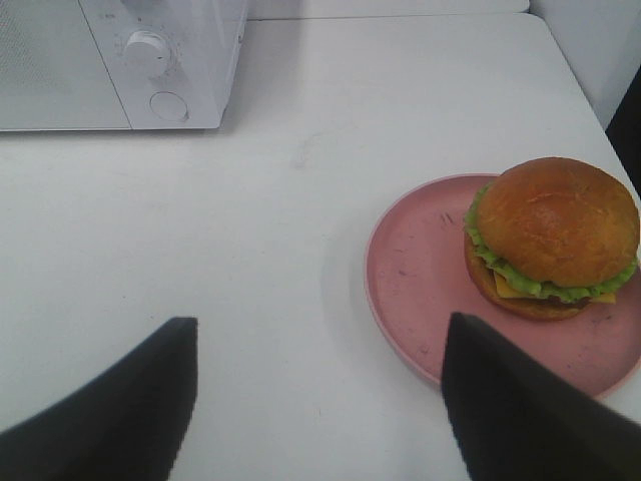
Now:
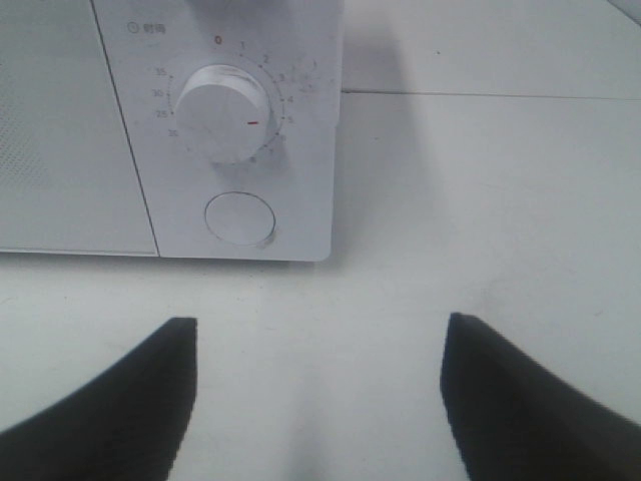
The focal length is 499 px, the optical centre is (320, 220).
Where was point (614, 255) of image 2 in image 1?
[388, 120]
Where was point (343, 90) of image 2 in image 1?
[255, 19]
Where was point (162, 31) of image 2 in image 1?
[114, 17]
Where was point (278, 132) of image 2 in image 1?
[177, 61]
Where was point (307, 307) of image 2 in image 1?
[211, 152]
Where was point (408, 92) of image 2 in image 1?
[303, 18]
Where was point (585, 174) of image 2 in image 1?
[397, 73]
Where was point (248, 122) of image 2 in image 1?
[158, 57]
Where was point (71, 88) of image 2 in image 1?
[76, 44]
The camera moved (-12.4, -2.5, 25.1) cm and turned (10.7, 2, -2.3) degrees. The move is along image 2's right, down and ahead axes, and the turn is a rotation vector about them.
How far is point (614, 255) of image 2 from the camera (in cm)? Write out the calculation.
Same point in image 1: (388, 120)
Lens distortion: small
With the camera's turn undone = (388, 120) rotated by (-10.7, -2, 2.3) degrees = (371, 217)
Shift in x = 371 - 614 = -243 px
Pixels from centre = 371 - 320 = 51 px
Depth = (focal length × move right - pixels from centre × move ahead) / shift = (499 × (-12.4) - 51 × 25.1) / (-243) = (-6187.6 - 1280.1) / (-243) = -7467.7 / (-243) = 30.7 cm
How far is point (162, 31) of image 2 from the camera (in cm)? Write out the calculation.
Same point in image 1: (114, 17)
Lens distortion: small
With the camera's turn undone = (114, 17) rotated by (-10.7, -2, 2.3) degrees = (112, 109)
Shift in y = 109 - 31 = 78 px
Pixels from centre = 109 - 220 = -111 px
Depth = (focal length × move down - pixels from centre × move ahead) / shift = (499 × (-2.5) - (-111) × 25.1) / 78 = (-1247.5 - (-2786.1)) / 78 = 1538.6 / 78 = 19.7 cm
